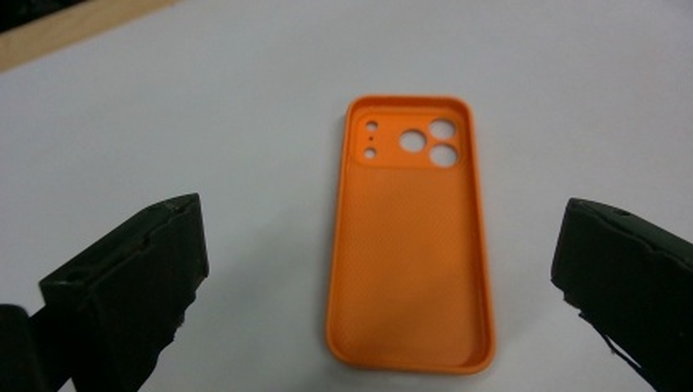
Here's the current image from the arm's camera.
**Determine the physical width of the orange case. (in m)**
approximately 0.076 m

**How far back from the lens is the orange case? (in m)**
approximately 0.169 m

